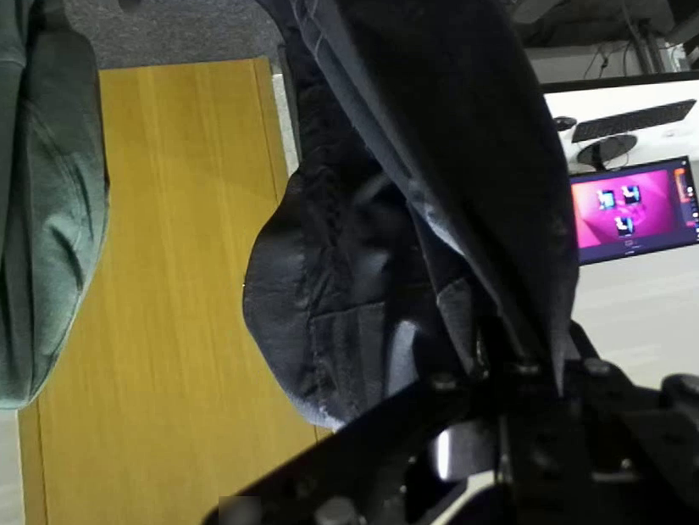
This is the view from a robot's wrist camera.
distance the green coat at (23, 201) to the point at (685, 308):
2.72 meters
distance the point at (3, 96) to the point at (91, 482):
1.90 meters
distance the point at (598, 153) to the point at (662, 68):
0.77 meters
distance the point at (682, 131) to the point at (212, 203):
1.95 meters
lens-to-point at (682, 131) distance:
2.27 meters
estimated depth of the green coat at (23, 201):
0.53 meters
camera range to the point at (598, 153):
2.34 meters
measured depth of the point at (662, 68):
2.69 meters
